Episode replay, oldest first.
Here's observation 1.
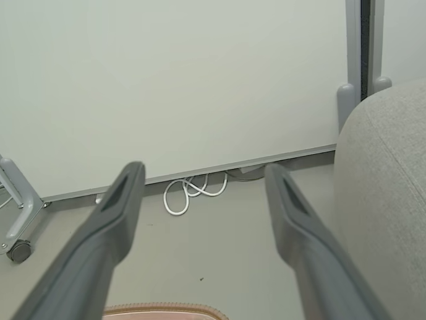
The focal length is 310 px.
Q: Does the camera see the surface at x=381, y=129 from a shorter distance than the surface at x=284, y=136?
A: Yes.
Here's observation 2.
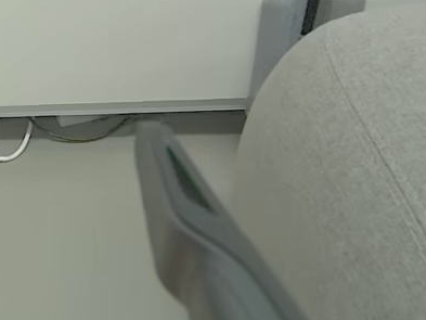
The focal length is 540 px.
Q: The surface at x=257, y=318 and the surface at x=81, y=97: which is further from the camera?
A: The surface at x=81, y=97.
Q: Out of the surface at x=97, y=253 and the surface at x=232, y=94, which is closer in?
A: The surface at x=97, y=253.
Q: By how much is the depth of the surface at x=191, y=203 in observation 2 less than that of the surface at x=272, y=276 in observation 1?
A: 0.533 meters.
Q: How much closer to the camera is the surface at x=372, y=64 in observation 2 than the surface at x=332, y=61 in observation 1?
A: 0.297 meters.
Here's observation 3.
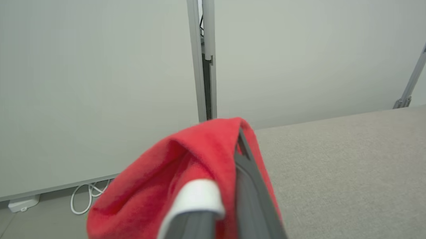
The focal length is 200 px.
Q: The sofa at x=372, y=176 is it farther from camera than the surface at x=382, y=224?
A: Yes.
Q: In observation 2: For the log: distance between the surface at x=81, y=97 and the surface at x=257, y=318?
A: 0.701 meters.
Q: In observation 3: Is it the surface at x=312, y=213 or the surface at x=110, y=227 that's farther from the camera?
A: The surface at x=312, y=213.
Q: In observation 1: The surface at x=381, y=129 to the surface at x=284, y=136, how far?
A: 0.414 meters.
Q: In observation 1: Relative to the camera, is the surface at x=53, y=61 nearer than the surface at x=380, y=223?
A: No.
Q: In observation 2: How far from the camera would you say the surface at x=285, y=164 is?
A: 0.379 meters.
